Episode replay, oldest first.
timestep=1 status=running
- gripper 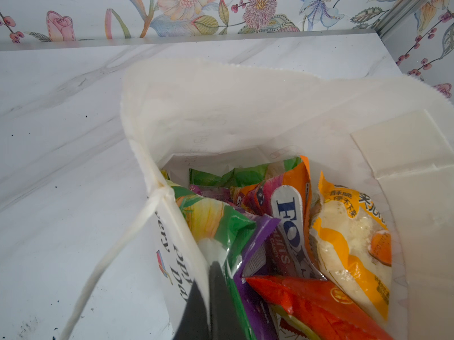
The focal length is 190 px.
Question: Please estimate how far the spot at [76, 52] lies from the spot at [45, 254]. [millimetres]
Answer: 354 mm

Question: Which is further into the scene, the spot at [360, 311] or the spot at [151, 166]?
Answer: the spot at [360, 311]

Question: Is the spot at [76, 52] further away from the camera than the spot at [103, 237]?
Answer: yes

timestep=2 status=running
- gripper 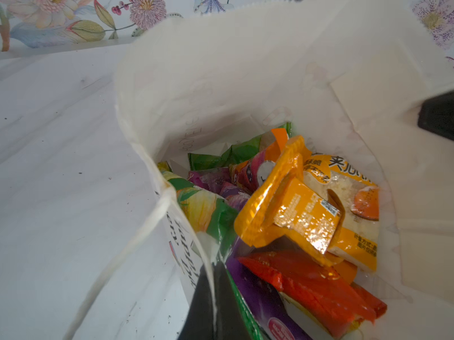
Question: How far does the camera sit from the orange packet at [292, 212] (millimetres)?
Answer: 120 mm

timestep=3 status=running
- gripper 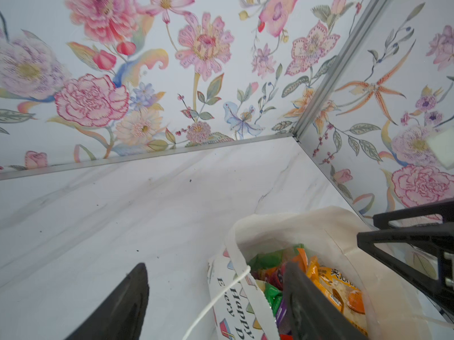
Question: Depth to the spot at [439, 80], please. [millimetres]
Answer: 493 mm

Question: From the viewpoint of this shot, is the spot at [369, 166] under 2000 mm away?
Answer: yes

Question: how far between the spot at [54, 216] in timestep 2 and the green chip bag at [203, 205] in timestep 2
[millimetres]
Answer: 292 mm

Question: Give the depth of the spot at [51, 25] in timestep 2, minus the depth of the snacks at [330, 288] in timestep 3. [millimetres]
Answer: 94 mm

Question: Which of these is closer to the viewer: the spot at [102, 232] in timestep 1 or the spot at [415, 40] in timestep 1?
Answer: the spot at [102, 232] in timestep 1

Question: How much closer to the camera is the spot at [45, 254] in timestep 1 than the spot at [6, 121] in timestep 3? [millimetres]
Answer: 138 mm

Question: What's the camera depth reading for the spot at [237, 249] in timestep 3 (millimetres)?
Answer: 207 mm

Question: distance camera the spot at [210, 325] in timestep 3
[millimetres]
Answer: 373 mm

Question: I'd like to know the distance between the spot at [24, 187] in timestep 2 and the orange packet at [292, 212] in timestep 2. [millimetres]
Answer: 385 mm

